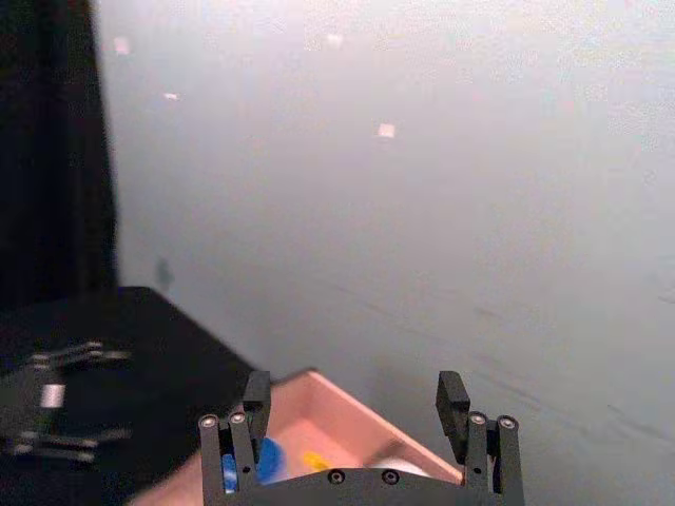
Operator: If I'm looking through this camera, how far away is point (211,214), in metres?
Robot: 0.649 m.
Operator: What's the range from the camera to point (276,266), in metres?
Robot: 0.558 m.
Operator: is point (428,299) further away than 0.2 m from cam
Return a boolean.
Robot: True
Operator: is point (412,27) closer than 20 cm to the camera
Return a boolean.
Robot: False
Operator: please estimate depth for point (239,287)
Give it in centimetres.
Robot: 62.8 cm.
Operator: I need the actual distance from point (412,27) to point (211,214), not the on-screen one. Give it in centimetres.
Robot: 41.1 cm.
